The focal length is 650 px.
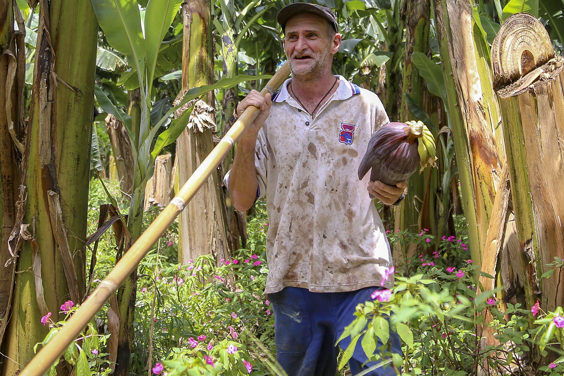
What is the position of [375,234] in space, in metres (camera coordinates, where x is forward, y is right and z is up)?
(2.65, 0.38, -0.18)

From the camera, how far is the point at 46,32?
2719 mm

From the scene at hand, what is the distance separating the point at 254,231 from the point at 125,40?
514 cm

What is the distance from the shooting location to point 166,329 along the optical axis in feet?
12.4

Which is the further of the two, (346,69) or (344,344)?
(346,69)

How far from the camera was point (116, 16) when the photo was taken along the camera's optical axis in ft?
9.24

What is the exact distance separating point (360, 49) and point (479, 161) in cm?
815

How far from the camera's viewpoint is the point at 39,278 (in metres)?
2.68

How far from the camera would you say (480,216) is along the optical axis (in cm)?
331

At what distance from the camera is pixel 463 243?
19.6 feet

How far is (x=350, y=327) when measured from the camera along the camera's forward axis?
5.04 feet

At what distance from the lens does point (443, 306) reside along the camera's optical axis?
154cm

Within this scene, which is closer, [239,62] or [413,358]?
[413,358]

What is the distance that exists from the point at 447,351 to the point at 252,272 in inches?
88.1

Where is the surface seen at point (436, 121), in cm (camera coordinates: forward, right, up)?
(600, 144, 62)

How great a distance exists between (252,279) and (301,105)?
2.28m

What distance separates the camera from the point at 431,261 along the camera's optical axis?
16.9ft

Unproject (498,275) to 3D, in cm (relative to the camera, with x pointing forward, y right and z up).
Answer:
(303, 100, -40)

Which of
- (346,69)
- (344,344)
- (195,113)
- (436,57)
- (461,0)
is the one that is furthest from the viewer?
(346,69)

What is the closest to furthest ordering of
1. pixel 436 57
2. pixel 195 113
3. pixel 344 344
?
pixel 344 344 → pixel 195 113 → pixel 436 57

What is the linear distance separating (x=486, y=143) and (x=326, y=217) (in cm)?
114

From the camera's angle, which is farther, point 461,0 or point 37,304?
point 461,0

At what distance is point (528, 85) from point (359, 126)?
0.70 metres
